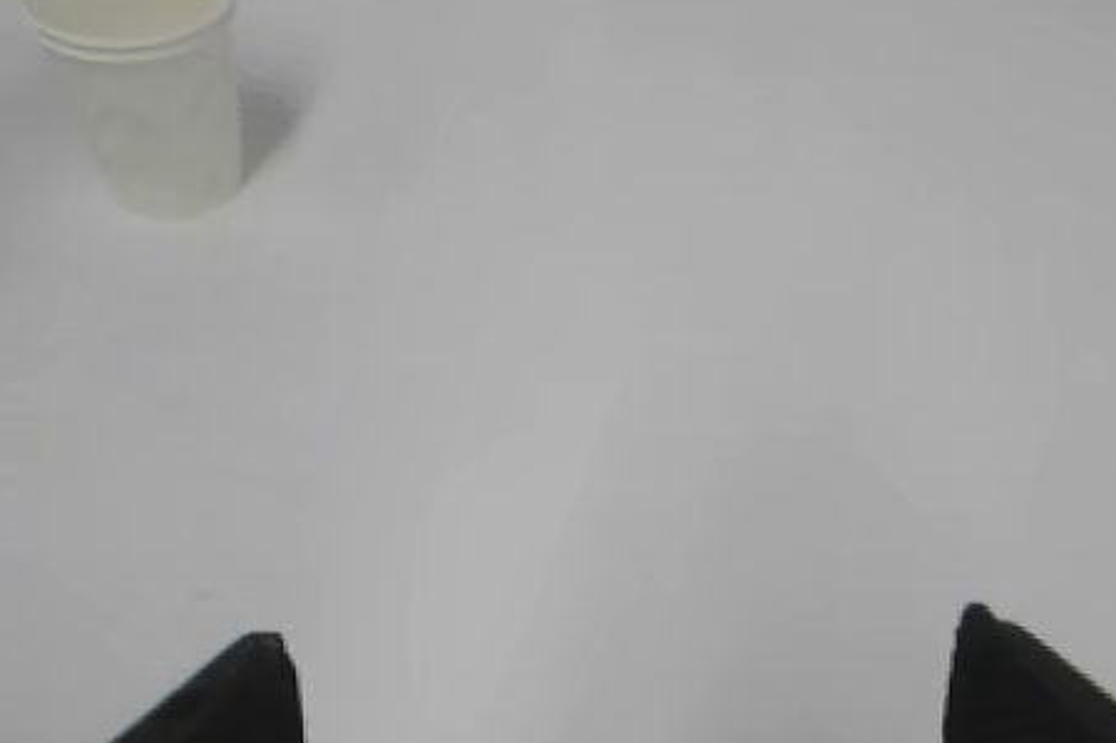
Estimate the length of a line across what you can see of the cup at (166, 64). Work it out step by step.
Actual span ≈ 6.0 cm
Opposite edges: (77, 106), (232, 34)
Apparent span = √((232 - 77)² + (106 - 34)²) = 171 px
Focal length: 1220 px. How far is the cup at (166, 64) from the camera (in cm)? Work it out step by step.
Depth = focal length · actual span / apparent span = 1220 · 6.0 / 171 = 42.8 cm
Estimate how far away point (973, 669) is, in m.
0.118
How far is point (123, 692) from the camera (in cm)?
35.6
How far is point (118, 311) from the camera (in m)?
0.445
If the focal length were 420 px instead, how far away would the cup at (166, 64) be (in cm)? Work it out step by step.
Depth = focal length · actual span / apparent span = 420 · 6.0 / 171 = 14.7 cm
